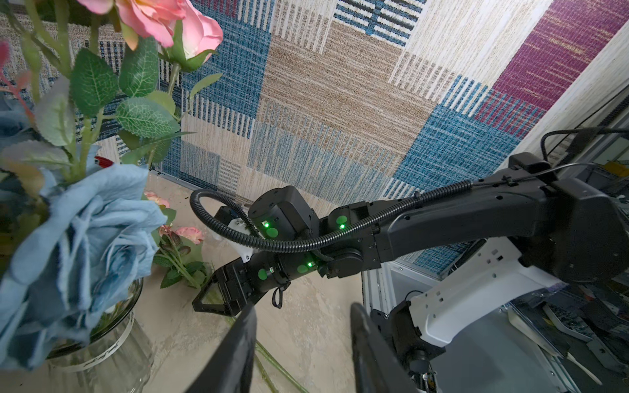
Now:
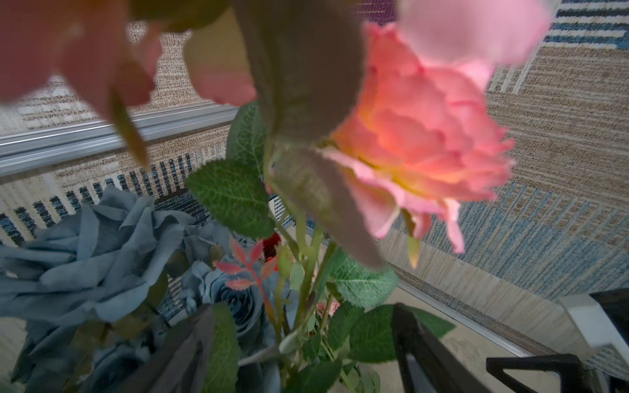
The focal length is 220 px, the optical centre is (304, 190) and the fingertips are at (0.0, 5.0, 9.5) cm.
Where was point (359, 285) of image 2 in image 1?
[143, 122]
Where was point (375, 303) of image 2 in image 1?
[157, 136]
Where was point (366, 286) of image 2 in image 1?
[147, 123]
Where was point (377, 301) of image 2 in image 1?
[159, 135]
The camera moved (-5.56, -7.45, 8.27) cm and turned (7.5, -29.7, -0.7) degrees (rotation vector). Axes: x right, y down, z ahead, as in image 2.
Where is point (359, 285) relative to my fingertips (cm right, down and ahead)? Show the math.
Match in image 1: (143, 122)
Lens distortion: small, but non-square pixels can throw off triangulation
Depth: about 12.7 cm
Right of the camera: about 3.2 cm
Down from the camera: about 5.1 cm
Offset = (right, down, depth) - fingertips = (3.2, 5.1, 12.7) - (0.0, 5.0, 9.5) = (3.2, 0.1, 3.2) cm
If I closed now, would that point be between the fingertips? no
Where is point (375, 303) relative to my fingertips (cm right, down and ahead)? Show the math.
Match in image 1: (157, 136)
Lens distortion: small, but non-square pixels can throw off triangulation
Depth: about 12.6 cm
Right of the camera: about 4.1 cm
Down from the camera: about 6.1 cm
Offset = (right, down, depth) - fingertips = (4.1, 6.1, 12.6) - (0.0, 5.0, 9.5) = (4.1, 1.1, 3.1) cm
If I closed now, would that point be between the fingertips? no
